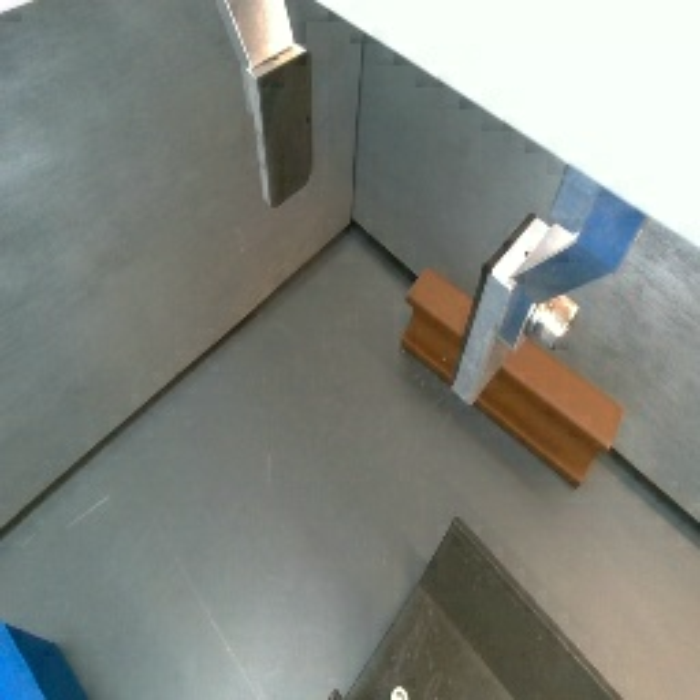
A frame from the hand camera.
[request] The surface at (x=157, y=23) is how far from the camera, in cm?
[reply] 31.4 centimeters from the camera.
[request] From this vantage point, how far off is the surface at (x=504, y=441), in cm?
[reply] 31.3 centimeters from the camera.
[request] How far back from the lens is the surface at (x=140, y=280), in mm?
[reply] Its depth is about 315 millimeters.
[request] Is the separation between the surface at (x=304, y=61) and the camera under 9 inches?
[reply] Yes.
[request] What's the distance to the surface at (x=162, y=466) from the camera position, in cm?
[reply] About 30.6 centimeters from the camera.
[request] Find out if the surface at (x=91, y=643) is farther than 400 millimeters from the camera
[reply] No.
